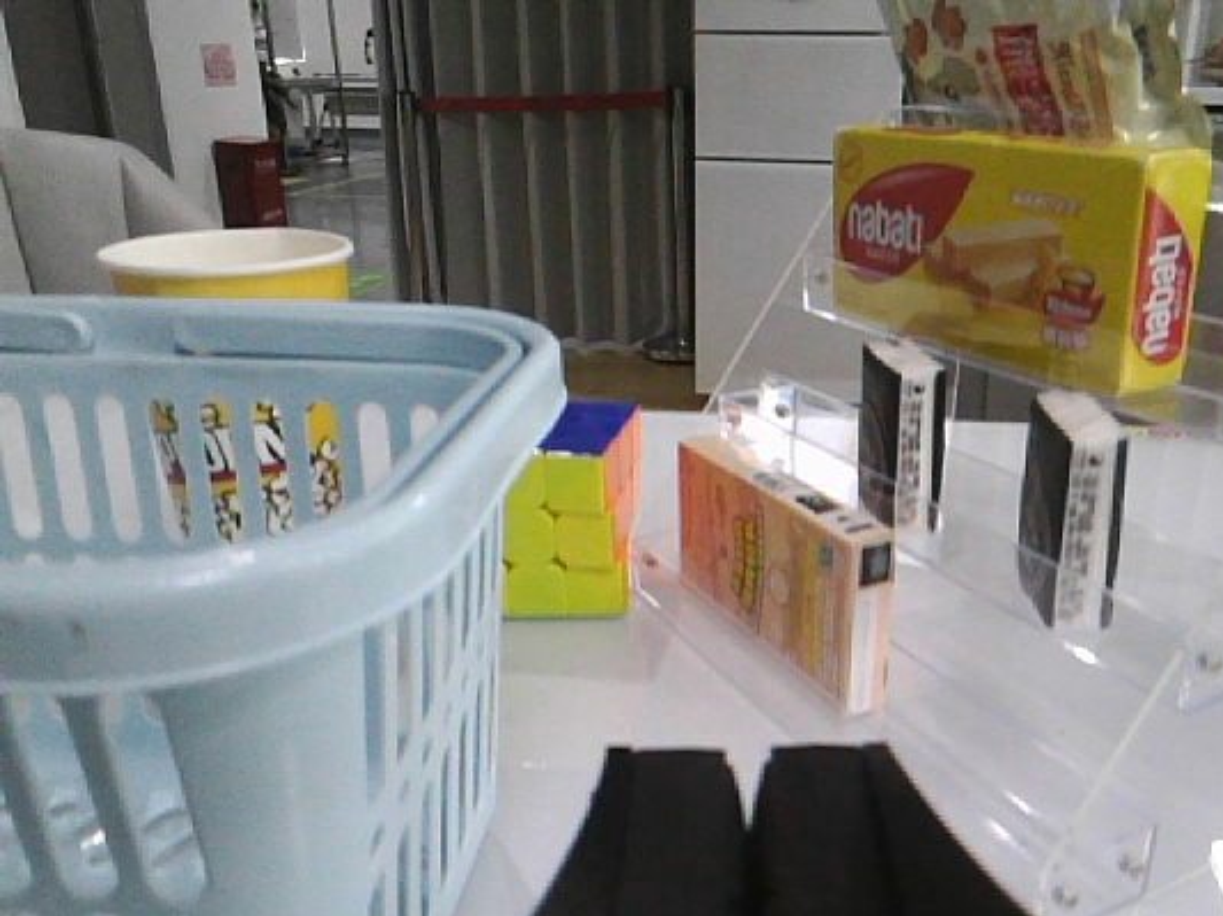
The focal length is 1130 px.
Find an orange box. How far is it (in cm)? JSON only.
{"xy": [1038, 253], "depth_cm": 46.6}
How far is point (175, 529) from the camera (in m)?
0.421
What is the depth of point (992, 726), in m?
0.497
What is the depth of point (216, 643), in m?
0.203
